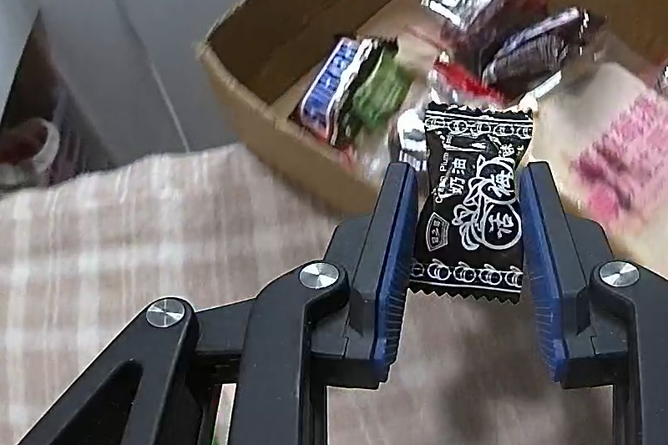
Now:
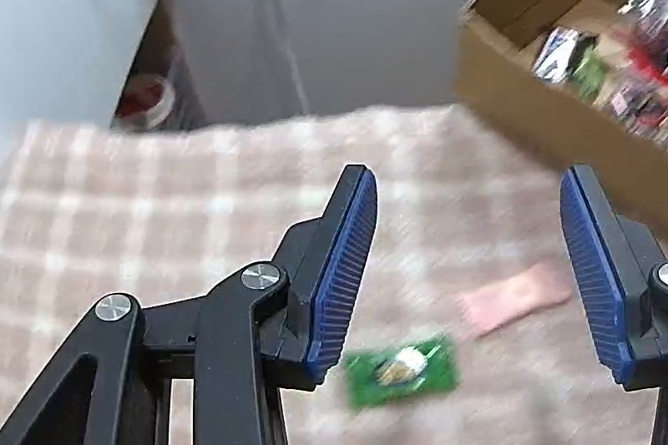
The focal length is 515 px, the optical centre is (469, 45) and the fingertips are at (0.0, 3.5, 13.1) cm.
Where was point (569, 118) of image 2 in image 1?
[316, 161]
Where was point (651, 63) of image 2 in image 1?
[464, 65]
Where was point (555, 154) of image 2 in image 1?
[328, 200]
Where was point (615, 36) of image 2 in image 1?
[420, 37]
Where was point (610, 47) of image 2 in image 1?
[416, 50]
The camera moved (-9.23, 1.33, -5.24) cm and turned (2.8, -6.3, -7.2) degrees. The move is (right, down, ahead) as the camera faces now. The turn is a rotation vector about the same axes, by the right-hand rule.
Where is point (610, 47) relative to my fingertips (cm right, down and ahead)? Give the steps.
In image 1: (416, 50)
Lens distortion: small
With the camera's turn undone = (416, 50) rotated by (-2.8, 6.3, 7.2) degrees = (471, 72)
Parallax in x = 471 - 610 = -139 px
Pixels from centre = 471 - 469 = 2 px
Depth = (focal length × move right - pixels from centre × move ahead) / parallax = (515 × (-9.23) - 2 × (-5.24)) / (-139) = (-4753.45 - (-10.48)) / (-139) = -4742.97 / (-139) = 34.1 cm
Right of the camera ≈ 9.6 cm
Down from the camera ≈ 0.1 cm
From the fingertips = (right, down, depth) - fingertips = (9.6, 0.1, 34.1) - (0.0, 3.5, 13.1) = (9.6, -3.4, 21.0) cm
Between the fingers? no
